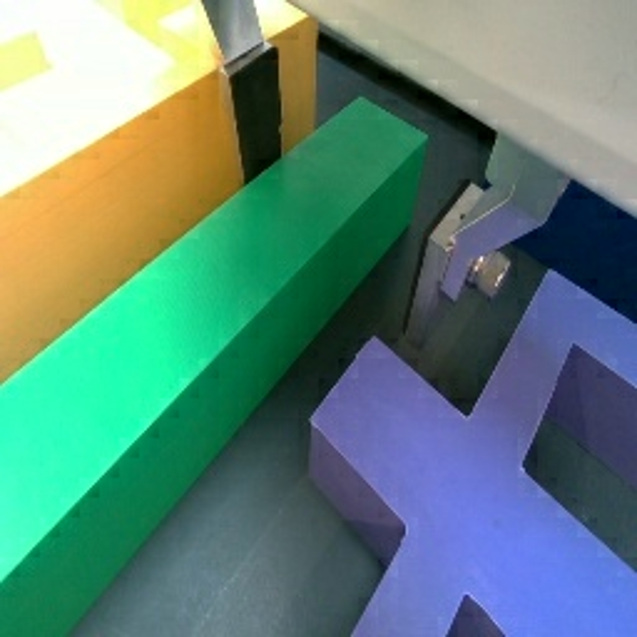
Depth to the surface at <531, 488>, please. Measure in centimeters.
about 10.0 cm

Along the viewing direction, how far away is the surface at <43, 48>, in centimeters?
about 17.0 cm

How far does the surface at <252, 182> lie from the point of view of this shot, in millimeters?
about 147 mm

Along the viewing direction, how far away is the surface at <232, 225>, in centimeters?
about 13.5 cm

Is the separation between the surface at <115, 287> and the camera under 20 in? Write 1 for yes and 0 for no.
1

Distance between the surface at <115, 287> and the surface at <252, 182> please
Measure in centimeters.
about 6.6 cm

